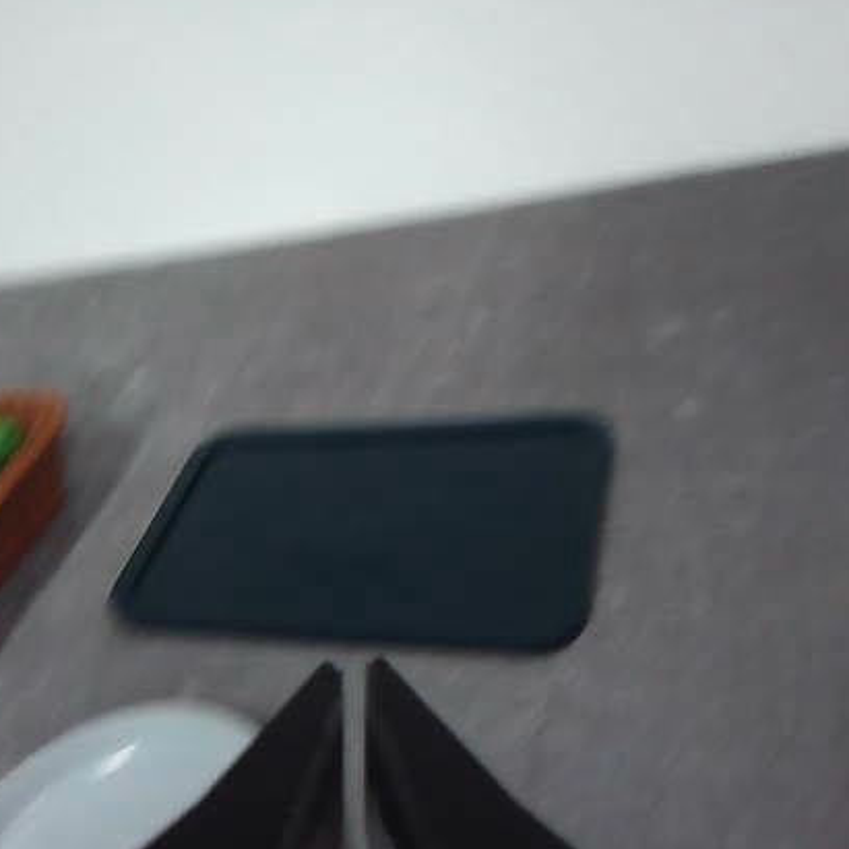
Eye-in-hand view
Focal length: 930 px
[request] How far away from the fingertips is the flat black tray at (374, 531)?
[reply] 38 centimeters
[request] Side offset from my fingertips to the pale grey plate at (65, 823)?
[reply] 13 centimeters to the left
[request] Along the approach axis only, how far from the fingertips to the pale grey plate?
[reply] 24 centimeters
